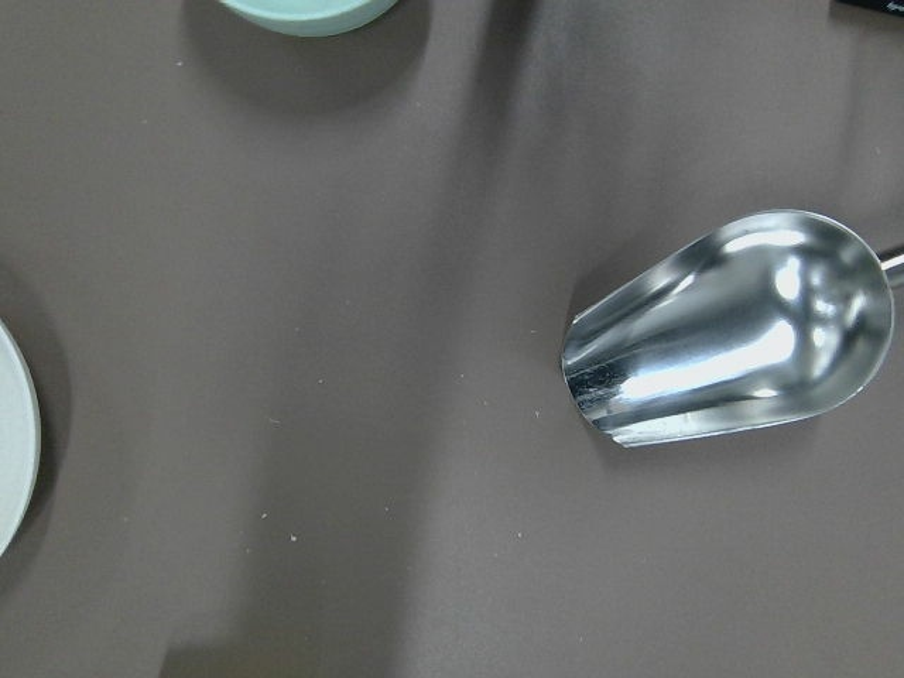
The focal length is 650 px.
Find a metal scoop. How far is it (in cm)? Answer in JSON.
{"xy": [760, 325], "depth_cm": 29.0}
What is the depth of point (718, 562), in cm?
32.7
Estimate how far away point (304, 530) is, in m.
0.34
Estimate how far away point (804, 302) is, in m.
0.28
